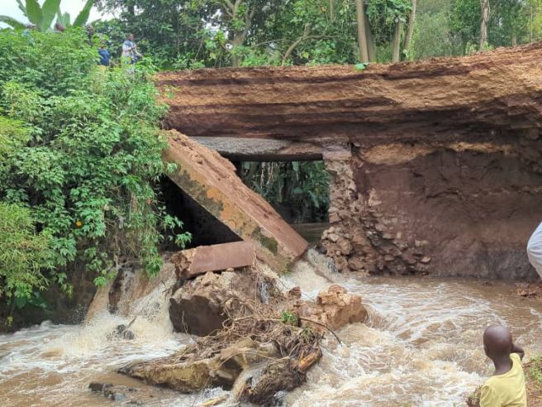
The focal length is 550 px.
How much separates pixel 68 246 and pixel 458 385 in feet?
15.7

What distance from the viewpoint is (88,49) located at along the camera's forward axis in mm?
8461

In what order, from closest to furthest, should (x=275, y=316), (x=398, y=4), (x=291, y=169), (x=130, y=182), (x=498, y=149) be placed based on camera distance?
(x=275, y=316) < (x=130, y=182) < (x=498, y=149) < (x=398, y=4) < (x=291, y=169)

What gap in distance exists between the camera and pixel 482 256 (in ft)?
31.6

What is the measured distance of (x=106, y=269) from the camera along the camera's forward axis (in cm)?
740

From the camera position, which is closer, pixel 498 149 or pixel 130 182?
pixel 130 182

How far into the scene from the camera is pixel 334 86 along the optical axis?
30.8 ft

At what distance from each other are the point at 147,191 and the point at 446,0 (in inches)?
937

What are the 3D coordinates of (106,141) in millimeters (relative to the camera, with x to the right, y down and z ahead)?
(-2248, -840, 7513)

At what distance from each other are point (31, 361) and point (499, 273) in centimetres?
735

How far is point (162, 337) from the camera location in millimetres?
6790

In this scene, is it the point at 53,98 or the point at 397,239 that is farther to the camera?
the point at 397,239

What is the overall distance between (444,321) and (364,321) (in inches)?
38.6

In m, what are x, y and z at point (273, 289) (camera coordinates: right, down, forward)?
(0.04, 1.12, 7.25)

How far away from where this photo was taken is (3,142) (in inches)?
239

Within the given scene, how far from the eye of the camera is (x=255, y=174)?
17135 millimetres

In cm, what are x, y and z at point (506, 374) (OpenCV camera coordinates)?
(115, 84, 274)

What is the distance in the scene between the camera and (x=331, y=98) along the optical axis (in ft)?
31.0

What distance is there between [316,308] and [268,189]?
10911 millimetres

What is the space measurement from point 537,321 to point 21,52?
806 centimetres

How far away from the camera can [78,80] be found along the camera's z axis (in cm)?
828

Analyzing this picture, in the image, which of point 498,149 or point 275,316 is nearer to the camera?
point 275,316

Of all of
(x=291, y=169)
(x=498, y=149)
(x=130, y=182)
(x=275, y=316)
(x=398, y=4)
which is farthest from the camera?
(x=291, y=169)
